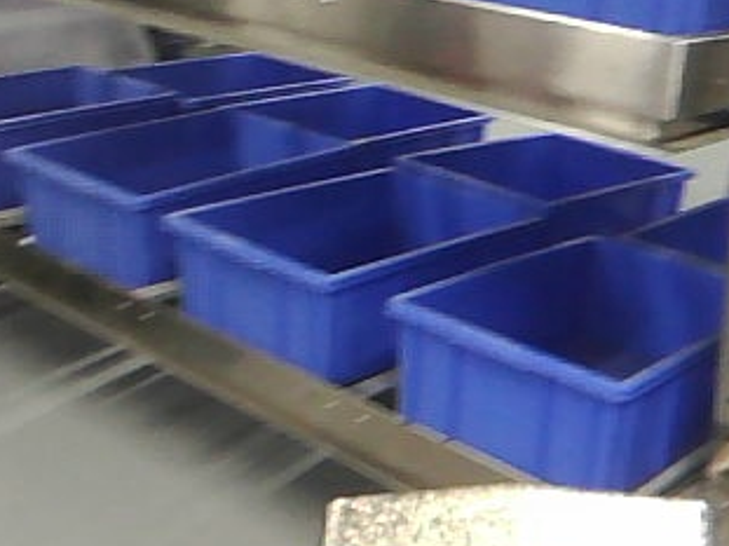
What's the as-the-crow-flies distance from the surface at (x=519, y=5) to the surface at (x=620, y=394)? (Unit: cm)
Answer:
42 centimetres
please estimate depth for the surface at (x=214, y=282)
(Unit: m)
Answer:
1.71 metres
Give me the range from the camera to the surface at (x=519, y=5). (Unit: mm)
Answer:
1143 millimetres
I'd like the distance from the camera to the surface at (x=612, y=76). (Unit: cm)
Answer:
102 centimetres
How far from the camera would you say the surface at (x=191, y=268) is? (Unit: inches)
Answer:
69 inches
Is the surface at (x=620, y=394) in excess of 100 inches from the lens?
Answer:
no
